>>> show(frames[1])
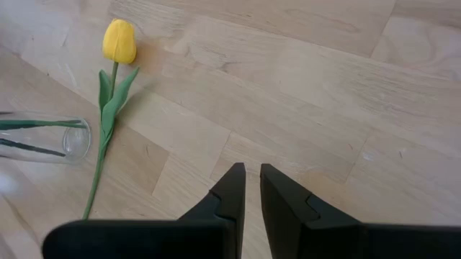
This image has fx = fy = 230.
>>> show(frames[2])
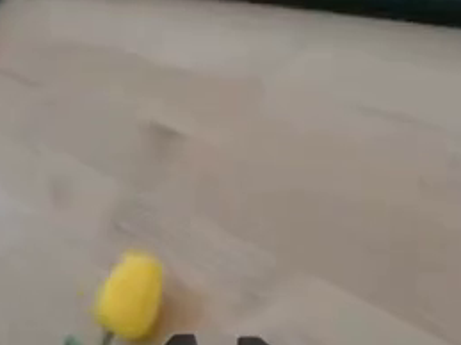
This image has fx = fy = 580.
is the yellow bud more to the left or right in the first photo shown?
left
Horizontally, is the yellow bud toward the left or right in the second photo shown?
left
